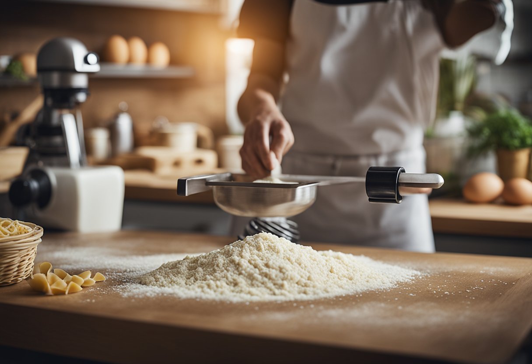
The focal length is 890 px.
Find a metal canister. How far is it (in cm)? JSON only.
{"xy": [121, 131], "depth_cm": 249.0}
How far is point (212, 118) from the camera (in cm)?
276.7
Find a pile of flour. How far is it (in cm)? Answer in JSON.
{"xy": [272, 273], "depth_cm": 131.8}
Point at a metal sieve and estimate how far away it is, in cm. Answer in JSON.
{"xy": [296, 192], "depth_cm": 142.7}
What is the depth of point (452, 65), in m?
2.412
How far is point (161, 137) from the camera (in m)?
2.485
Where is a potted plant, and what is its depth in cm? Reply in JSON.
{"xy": [450, 121], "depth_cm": 223.1}
